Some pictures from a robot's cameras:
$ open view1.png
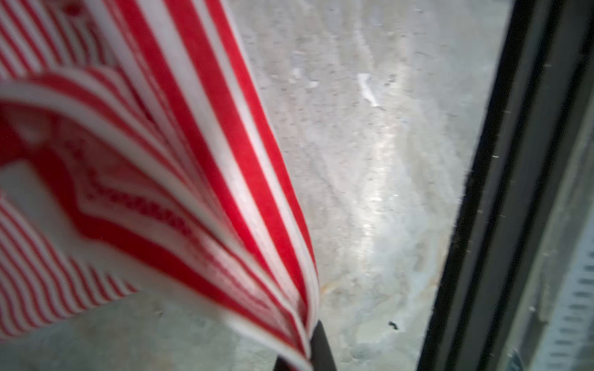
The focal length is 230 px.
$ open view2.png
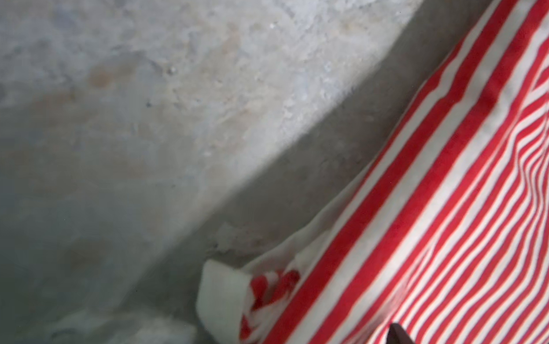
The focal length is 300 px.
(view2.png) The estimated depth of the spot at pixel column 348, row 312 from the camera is 8 cm.
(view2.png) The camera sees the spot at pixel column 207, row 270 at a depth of 8 cm.
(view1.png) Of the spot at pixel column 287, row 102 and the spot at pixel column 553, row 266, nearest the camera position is the spot at pixel column 287, row 102.
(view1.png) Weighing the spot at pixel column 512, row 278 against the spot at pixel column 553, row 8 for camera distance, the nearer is the spot at pixel column 553, row 8.
